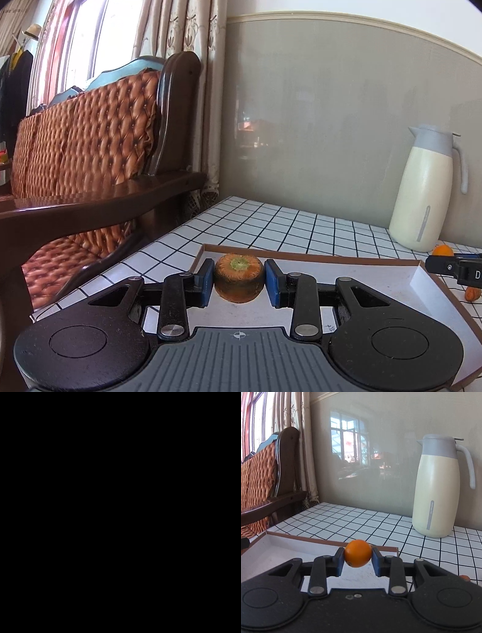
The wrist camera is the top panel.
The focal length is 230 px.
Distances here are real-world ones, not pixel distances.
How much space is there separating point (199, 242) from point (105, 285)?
6.87 inches

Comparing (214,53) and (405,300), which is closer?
(405,300)

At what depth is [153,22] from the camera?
0.547m

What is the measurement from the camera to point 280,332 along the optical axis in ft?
0.190

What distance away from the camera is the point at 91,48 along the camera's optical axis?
0.931 m

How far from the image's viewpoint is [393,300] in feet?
0.218

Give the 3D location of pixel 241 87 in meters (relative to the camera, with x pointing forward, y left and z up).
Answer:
(0.600, -0.001, 0.305)

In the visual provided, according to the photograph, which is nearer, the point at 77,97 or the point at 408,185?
the point at 408,185

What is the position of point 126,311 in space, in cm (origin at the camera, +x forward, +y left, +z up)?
(6.5, 3.9, -3.9)

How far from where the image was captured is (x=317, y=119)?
1.785 feet

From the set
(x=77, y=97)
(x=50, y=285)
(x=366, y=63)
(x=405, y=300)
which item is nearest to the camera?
(x=405, y=300)

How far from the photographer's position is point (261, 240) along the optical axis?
0.404 m

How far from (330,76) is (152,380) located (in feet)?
2.084

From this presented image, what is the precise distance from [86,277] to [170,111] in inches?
16.19

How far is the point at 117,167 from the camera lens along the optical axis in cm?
51.9

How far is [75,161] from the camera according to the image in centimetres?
60.9

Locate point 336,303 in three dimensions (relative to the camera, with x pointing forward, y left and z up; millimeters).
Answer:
(84, -41, -45)

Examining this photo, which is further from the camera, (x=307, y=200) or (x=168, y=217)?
(x=307, y=200)

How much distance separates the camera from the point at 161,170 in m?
0.520

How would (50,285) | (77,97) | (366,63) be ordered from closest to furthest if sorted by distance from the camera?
(50,285), (366,63), (77,97)

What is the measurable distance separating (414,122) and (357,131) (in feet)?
0.542

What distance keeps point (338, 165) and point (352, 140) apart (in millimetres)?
78

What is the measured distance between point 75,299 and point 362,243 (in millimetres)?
496
